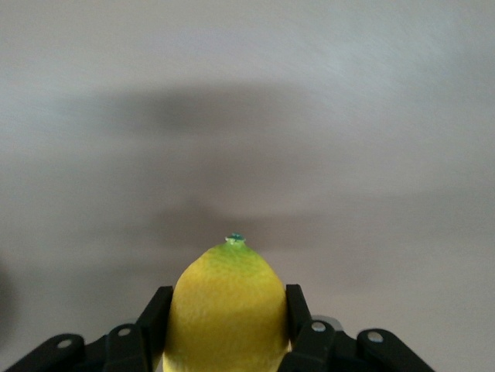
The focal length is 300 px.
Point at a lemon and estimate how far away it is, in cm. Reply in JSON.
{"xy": [227, 317], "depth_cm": 11.6}
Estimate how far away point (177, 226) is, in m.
0.244
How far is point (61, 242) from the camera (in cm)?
25.7
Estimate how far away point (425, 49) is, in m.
0.195
